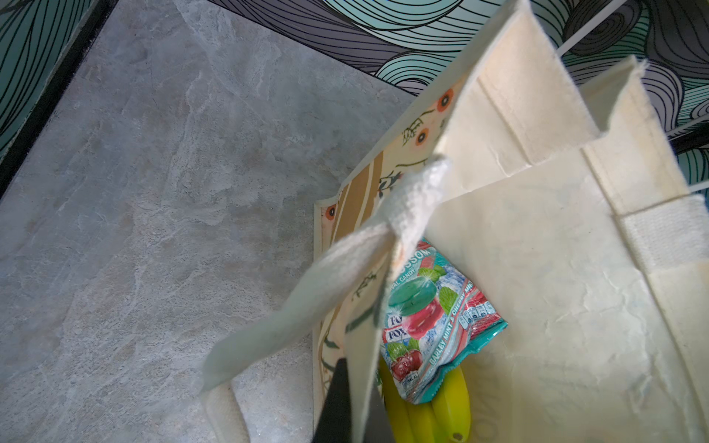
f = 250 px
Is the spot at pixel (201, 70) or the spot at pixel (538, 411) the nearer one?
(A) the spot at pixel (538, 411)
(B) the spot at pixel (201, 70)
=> (A)
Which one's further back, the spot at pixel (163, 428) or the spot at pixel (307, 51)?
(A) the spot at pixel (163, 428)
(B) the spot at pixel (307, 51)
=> (B)
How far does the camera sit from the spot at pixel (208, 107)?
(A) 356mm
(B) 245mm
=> (A)
